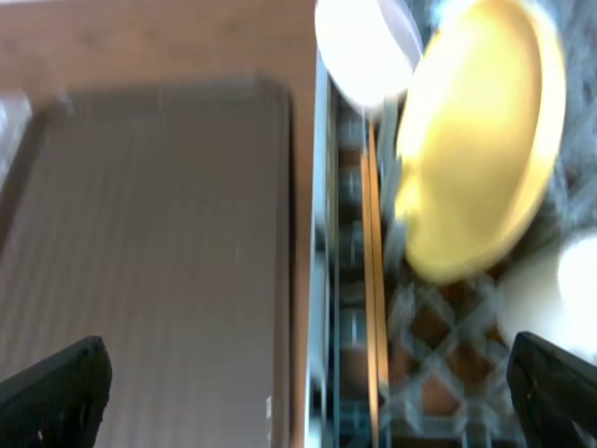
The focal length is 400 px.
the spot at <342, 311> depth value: 0.324 meters
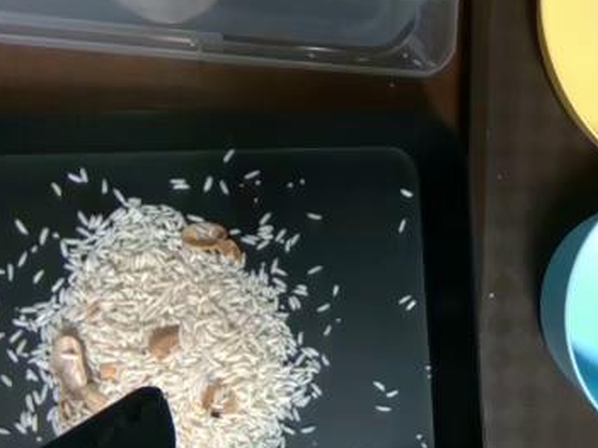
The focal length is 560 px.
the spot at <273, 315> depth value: 0.257 meters
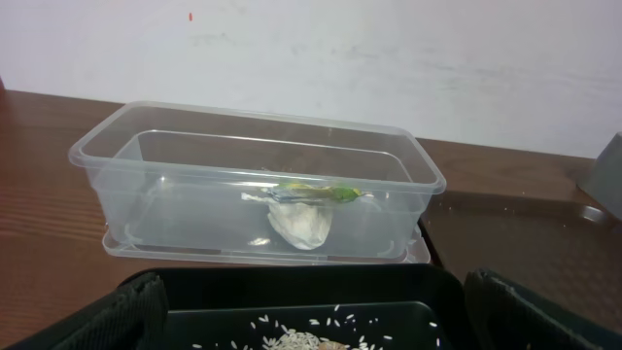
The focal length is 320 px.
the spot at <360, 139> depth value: 0.379 meters
